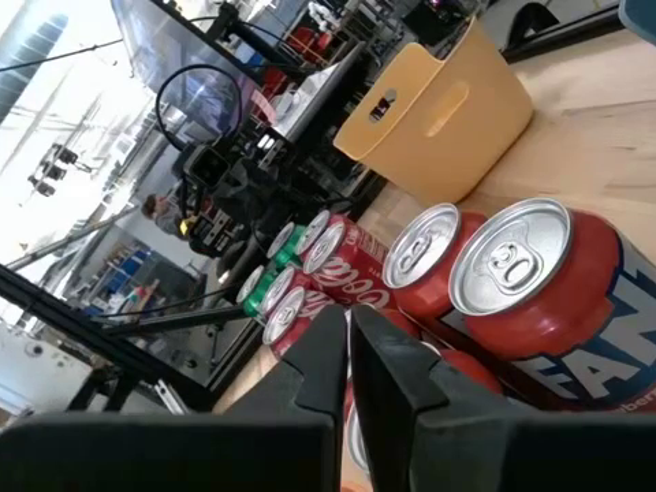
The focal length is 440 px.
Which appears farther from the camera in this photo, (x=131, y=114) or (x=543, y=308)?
(x=131, y=114)

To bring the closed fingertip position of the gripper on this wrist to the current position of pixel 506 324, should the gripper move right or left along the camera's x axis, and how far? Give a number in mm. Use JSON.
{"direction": "right", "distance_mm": 54}

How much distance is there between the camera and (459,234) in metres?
0.213

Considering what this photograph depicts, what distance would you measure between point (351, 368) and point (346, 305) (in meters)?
0.274

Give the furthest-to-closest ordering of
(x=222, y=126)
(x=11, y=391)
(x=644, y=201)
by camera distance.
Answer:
(x=11, y=391), (x=222, y=126), (x=644, y=201)

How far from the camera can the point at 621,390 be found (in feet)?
0.504

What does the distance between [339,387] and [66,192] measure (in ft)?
14.494

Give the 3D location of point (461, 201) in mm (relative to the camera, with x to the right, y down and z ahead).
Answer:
(148, -49, 502)

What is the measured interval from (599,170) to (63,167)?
426.7 cm

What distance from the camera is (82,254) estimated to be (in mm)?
4058

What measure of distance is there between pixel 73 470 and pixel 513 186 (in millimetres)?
452

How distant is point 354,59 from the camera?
1149mm

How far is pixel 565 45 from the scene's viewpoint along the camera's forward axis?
1.721 feet

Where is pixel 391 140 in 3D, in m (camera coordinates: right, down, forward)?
(0.063, -0.107, 0.451)

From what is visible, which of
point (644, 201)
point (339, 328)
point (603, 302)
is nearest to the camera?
point (339, 328)

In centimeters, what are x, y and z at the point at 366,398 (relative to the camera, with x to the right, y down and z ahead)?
(0.7, 3.0, 8.6)

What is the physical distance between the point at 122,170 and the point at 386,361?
14.350 ft

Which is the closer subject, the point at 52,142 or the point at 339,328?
the point at 339,328

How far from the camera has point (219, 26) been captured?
1370 mm

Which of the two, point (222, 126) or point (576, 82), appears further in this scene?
point (222, 126)

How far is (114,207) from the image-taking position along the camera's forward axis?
3953 millimetres

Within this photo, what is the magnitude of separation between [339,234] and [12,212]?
168.10 inches

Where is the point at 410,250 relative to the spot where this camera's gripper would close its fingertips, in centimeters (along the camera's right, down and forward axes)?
(3.8, -1.7, 12.4)

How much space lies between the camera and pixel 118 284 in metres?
4.204

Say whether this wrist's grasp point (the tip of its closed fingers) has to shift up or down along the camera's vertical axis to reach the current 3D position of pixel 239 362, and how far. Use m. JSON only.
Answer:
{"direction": "down", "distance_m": 0.191}

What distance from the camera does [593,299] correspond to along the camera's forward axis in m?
0.141

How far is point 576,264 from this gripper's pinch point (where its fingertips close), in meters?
0.081
